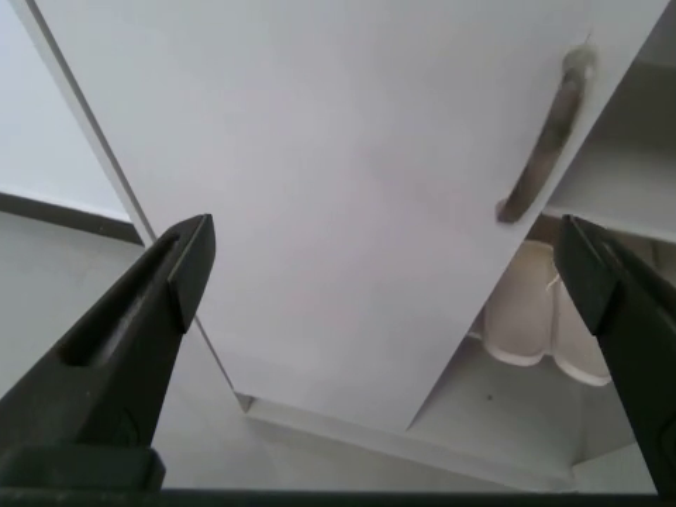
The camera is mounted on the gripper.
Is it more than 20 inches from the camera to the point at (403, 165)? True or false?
False.
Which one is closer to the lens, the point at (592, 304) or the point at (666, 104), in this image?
The point at (592, 304).
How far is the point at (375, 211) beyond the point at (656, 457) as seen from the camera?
8.6 inches.
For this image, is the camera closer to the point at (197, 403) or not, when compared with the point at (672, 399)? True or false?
False.
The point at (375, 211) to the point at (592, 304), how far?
8.0 inches.
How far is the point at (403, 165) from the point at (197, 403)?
24.4 inches.
